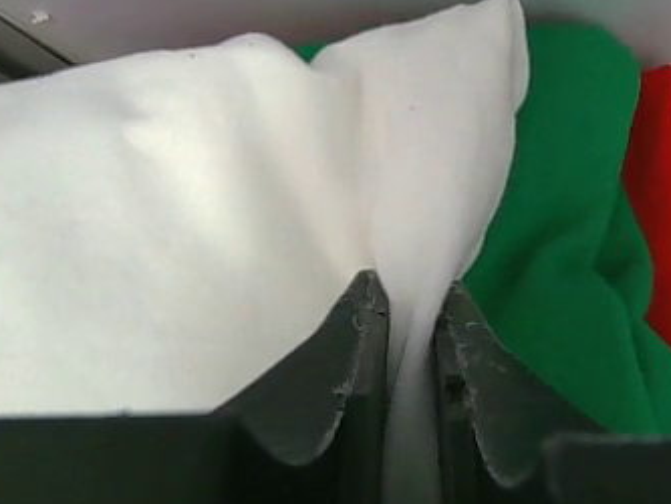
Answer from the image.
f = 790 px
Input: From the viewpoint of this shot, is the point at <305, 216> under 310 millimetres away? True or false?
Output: true
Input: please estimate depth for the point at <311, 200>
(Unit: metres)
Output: 0.191
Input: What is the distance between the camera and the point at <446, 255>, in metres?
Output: 0.145
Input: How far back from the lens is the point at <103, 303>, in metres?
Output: 0.198
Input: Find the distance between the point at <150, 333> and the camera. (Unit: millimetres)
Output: 194
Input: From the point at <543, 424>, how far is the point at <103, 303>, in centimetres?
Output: 14.1
